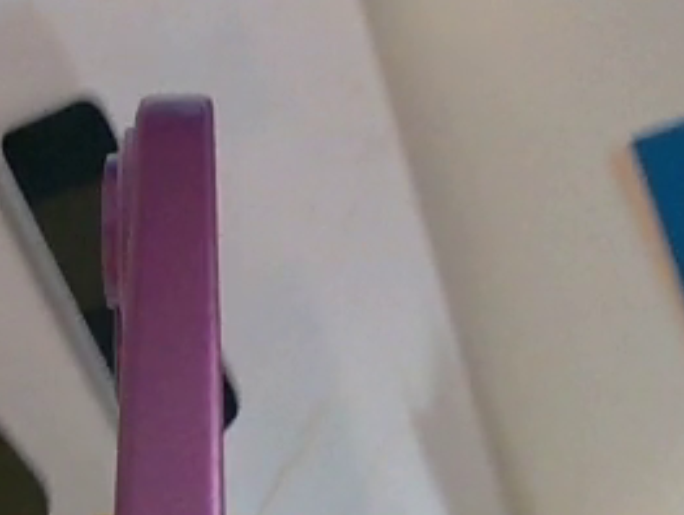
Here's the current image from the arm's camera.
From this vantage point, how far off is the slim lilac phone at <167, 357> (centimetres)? Estimated at 7.7 centimeters.
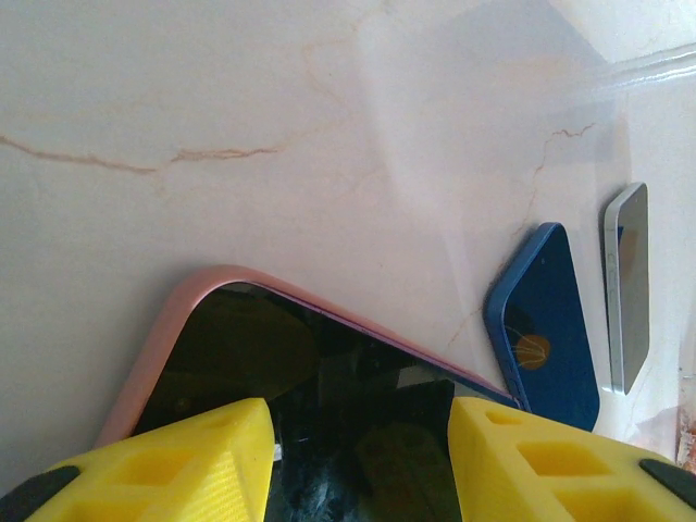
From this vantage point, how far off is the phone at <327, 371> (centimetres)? Estimated at 11.0 centimeters.
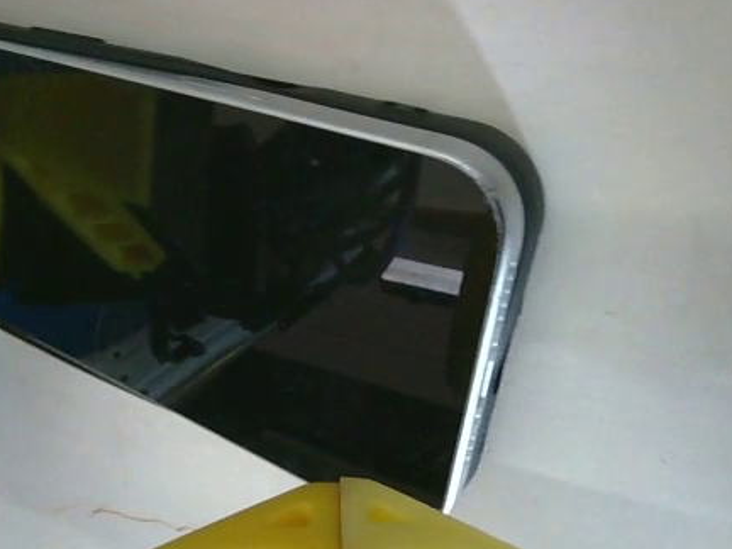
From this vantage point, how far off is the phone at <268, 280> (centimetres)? Estimated at 12.4 centimeters.
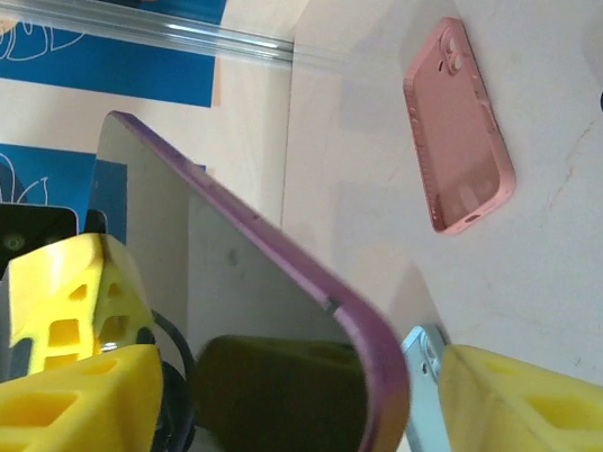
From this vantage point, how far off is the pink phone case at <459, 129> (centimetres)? Estimated at 30.6 centimeters.
